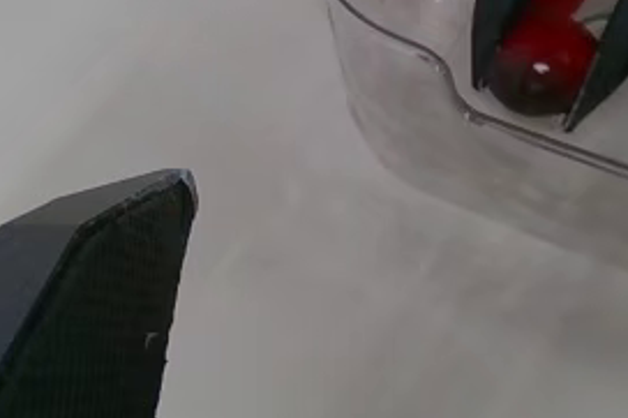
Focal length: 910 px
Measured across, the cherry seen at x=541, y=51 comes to 2.4 centimetres.
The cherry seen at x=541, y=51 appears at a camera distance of 24.5 centimetres.
